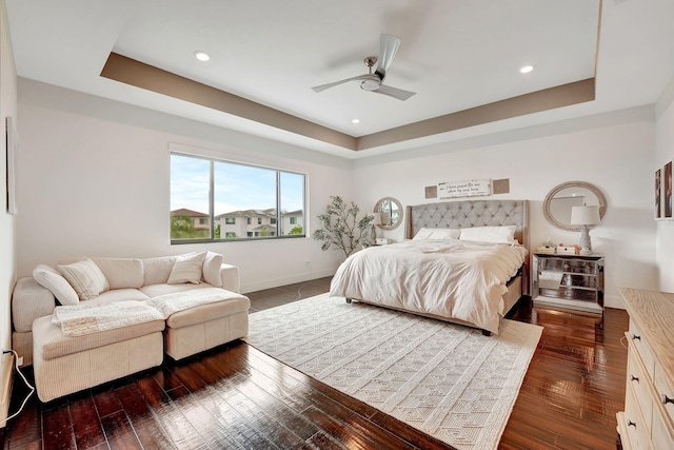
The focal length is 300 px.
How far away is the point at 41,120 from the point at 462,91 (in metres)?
4.89

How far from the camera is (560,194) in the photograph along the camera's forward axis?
4488 mm

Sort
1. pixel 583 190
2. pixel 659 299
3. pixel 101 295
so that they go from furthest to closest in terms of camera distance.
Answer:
1. pixel 583 190
2. pixel 101 295
3. pixel 659 299

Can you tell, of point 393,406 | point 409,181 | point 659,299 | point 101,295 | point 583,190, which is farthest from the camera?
point 409,181

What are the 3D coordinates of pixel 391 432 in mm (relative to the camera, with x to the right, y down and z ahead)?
(309, 1182, 1718)

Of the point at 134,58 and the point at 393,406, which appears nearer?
the point at 393,406

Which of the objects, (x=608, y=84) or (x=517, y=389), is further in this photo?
(x=608, y=84)

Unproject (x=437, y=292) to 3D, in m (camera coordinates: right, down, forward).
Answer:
(1.10, 0.74, 3.29)

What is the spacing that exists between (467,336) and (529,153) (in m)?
3.32

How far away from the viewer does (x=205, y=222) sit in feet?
15.2

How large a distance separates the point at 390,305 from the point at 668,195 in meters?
3.00

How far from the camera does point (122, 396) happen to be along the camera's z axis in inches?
81.9

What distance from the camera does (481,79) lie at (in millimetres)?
3662

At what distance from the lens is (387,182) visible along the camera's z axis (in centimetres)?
650

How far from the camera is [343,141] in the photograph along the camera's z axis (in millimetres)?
5984

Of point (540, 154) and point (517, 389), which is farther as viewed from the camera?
point (540, 154)

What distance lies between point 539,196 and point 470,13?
3282mm

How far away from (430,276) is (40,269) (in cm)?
372

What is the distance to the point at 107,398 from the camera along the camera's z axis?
6.75 ft

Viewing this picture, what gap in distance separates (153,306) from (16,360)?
929mm

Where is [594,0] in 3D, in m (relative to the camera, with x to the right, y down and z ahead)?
(1.94, -1.69, 2.27)

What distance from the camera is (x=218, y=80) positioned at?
3.70 meters

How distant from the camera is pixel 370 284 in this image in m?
3.87
